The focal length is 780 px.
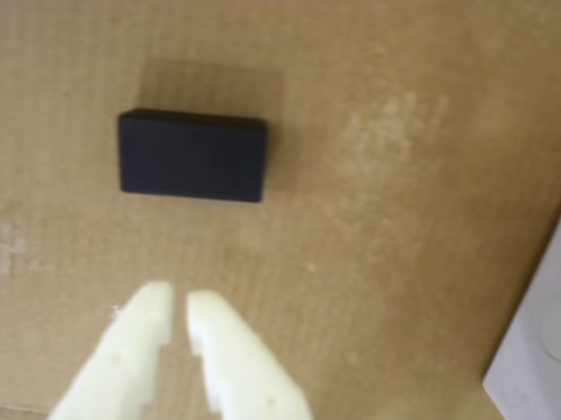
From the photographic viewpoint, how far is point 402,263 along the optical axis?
0.21 m

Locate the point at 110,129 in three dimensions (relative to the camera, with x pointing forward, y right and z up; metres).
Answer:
(0.192, -0.043, 0.021)

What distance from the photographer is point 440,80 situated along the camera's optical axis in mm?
187

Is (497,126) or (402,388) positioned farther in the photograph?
(402,388)

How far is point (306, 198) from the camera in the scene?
200 millimetres

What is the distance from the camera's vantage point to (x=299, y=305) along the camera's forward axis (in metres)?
0.21

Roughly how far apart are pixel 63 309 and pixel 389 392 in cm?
9.9

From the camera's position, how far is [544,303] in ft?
0.69

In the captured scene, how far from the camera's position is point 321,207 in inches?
7.92

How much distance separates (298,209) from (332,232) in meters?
0.01

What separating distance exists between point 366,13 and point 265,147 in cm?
4.0

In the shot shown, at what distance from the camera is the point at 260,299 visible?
0.21m

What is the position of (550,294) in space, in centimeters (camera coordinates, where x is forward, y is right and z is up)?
(20.9, 7.4, -2.3)

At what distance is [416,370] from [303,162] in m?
0.08

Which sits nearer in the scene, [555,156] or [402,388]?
[555,156]

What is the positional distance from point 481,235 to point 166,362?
0.10m

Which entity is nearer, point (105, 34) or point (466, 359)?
point (105, 34)

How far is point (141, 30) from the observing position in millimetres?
183

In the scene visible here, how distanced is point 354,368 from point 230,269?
0.05 m

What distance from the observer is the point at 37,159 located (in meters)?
0.20

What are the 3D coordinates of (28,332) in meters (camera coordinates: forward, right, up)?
(0.219, -0.072, -0.035)
